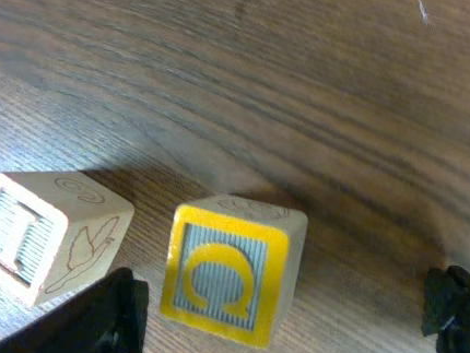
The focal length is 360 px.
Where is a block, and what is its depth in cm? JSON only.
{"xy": [55, 220], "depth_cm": 10.0}
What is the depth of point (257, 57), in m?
0.117
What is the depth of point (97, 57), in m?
0.132
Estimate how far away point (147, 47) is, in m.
0.127
